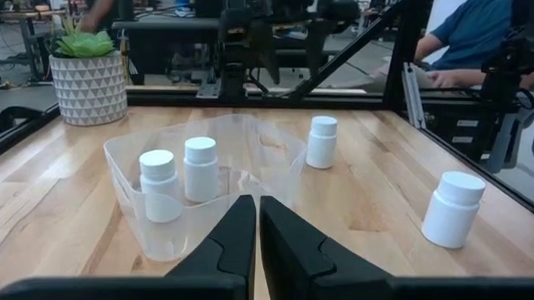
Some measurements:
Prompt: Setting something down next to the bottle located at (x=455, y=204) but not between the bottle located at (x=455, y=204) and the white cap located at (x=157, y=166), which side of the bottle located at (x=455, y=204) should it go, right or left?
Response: right

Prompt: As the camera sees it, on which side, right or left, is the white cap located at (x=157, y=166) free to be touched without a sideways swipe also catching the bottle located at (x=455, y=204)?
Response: left

